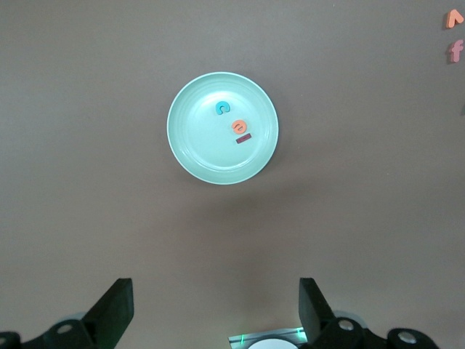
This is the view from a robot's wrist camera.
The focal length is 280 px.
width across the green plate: 196 millimetres
